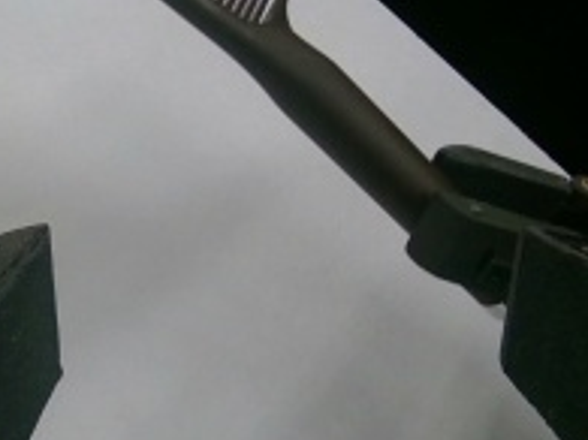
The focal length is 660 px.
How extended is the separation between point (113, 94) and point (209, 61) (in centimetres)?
6.8

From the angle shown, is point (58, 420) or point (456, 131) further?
point (456, 131)

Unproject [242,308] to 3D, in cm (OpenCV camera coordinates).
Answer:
(-2.2, 3.7, 26.9)

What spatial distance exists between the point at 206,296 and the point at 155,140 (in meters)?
0.08

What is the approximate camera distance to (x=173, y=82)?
0.32 meters

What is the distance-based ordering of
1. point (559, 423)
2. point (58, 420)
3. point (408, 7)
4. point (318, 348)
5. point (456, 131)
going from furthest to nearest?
point (408, 7), point (456, 131), point (318, 348), point (58, 420), point (559, 423)

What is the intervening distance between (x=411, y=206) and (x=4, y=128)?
0.552ft

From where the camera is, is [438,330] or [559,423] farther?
[438,330]

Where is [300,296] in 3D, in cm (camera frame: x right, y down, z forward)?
(0.2, 3.4, 28.9)

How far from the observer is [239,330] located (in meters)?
0.26

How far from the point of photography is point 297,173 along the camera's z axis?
0.33 metres

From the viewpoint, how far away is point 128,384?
22.3 cm

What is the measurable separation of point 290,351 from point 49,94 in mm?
151

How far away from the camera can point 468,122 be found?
44.4 centimetres

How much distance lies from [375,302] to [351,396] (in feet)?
0.18

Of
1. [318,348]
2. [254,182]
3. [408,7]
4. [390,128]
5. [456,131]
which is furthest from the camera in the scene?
[408,7]

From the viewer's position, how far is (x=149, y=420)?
0.22m

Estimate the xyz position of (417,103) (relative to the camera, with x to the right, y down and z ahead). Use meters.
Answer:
(0.075, -0.072, 0.425)

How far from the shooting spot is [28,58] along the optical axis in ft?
0.92

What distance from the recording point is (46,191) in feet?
0.82

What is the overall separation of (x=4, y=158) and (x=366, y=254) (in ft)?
0.57

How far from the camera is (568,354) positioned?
9.3cm

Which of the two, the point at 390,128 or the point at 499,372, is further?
the point at 499,372
